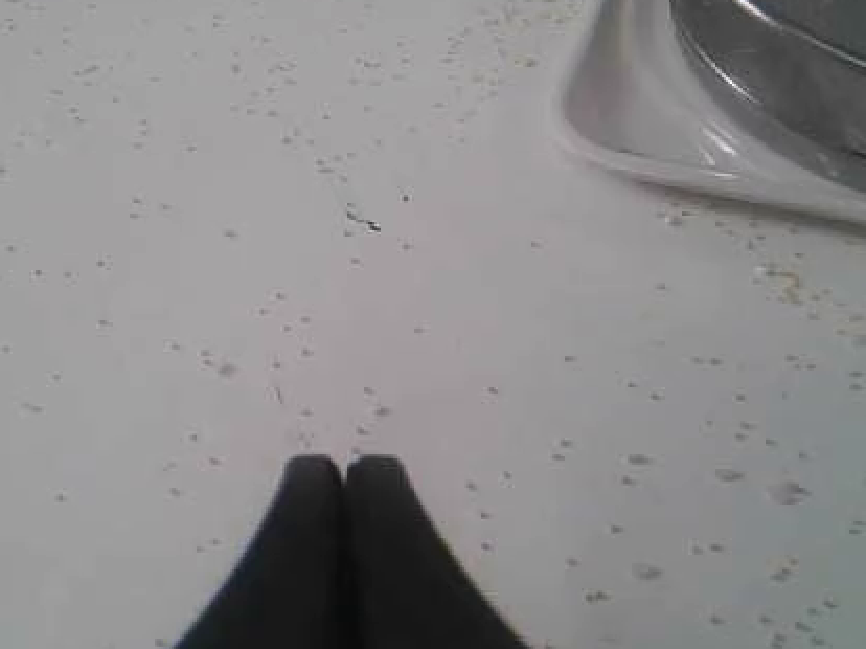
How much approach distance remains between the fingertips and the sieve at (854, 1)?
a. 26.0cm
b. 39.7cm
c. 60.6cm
a
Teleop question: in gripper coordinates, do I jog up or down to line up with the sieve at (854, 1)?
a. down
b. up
b
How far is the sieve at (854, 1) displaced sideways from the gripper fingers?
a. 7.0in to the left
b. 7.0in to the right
b
